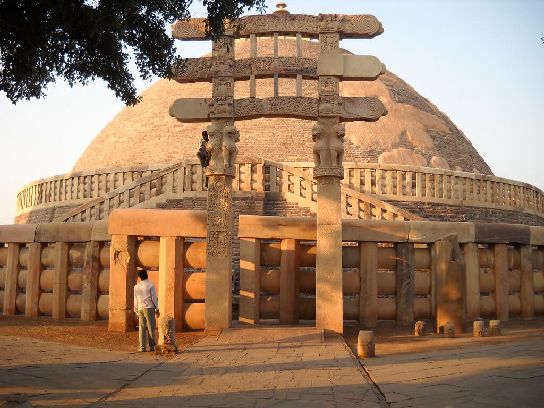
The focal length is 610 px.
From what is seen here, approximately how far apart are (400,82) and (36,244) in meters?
24.7

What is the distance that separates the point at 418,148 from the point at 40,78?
21.0 m

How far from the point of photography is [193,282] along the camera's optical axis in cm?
942

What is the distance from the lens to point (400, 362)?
679 centimetres

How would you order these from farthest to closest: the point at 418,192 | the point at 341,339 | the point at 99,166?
1. the point at 99,166
2. the point at 418,192
3. the point at 341,339

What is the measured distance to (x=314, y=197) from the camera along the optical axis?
49.1ft

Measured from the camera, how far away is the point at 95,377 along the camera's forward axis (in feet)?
19.3

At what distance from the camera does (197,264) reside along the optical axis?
31.1ft

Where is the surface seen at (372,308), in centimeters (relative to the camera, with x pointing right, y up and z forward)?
(159, -166, 973)

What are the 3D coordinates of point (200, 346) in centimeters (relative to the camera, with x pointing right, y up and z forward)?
(-92, -181, 779)

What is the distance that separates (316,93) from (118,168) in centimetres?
1046

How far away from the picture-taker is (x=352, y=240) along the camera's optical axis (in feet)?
31.7

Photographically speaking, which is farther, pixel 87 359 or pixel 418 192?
pixel 418 192

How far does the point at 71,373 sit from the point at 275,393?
212cm

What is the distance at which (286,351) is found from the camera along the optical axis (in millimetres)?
7535

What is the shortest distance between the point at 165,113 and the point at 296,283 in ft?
70.3

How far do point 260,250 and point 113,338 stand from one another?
99.2 inches

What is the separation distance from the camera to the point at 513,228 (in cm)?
1073

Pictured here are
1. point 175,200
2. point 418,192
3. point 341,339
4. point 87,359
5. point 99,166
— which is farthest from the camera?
point 99,166

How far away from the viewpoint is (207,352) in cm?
738

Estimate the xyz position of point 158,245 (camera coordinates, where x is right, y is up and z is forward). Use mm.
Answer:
(-1788, -657, 9648)

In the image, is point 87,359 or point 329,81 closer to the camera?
point 87,359

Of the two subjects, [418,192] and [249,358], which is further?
[418,192]
